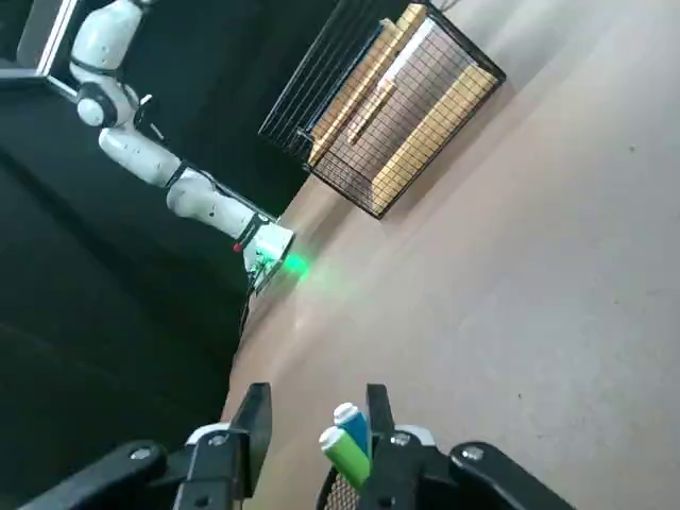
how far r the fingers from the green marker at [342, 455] 2.1 centimetres
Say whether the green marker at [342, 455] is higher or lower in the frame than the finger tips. lower
